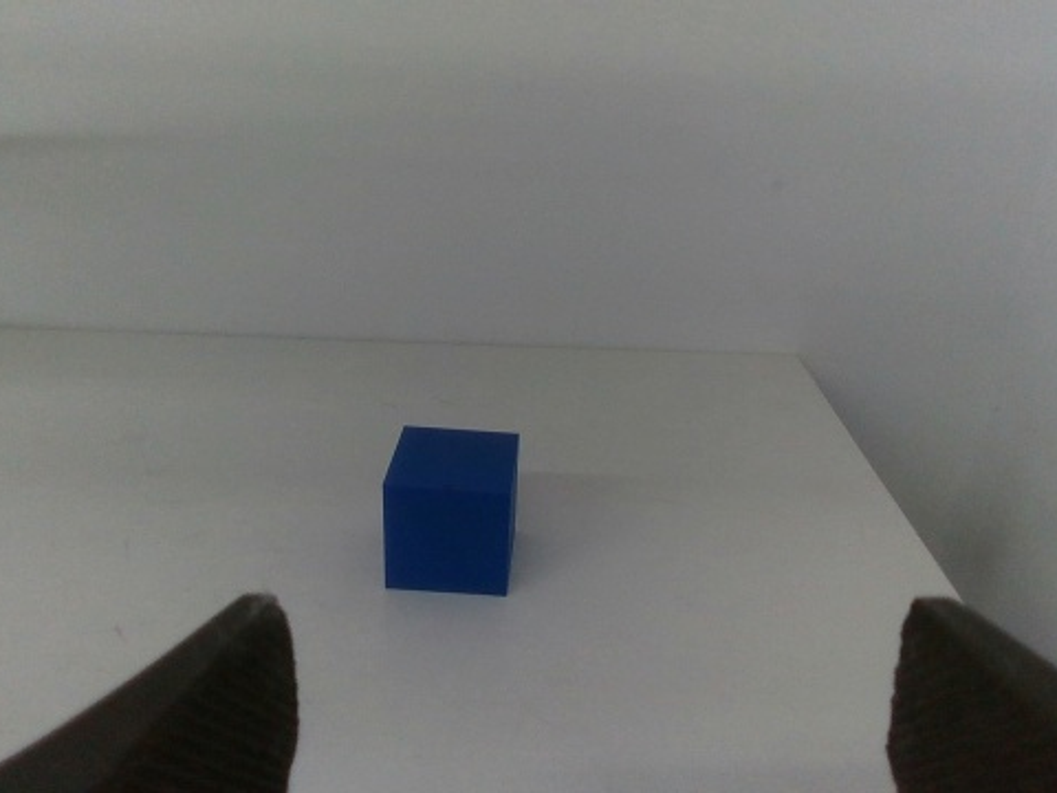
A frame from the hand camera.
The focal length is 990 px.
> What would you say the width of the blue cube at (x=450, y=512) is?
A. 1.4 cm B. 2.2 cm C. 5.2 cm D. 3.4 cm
C
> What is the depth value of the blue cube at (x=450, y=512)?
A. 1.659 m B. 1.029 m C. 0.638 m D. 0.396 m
D
